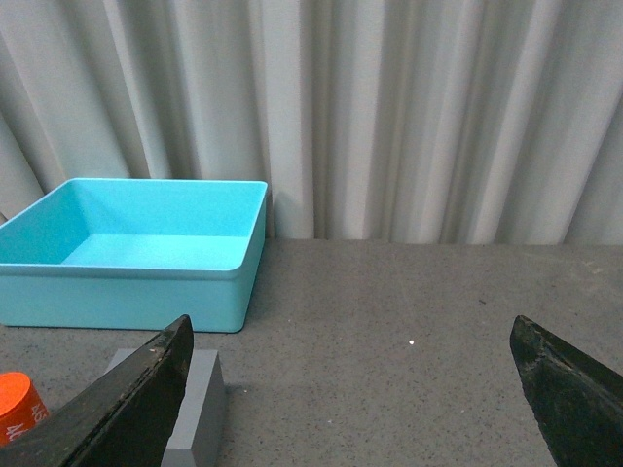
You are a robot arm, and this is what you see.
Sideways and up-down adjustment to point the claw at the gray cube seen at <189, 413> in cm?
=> Move 10.0 cm to the left and 18.8 cm down to align with the gray cube seen at <189, 413>.
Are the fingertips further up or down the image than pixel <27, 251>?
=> In the image, the fingertips appear further down.
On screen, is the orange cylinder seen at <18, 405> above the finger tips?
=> No.
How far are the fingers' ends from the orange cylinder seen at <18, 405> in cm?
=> It's 31.6 cm.
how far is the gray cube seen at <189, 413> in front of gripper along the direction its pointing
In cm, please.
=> 10.8 cm.
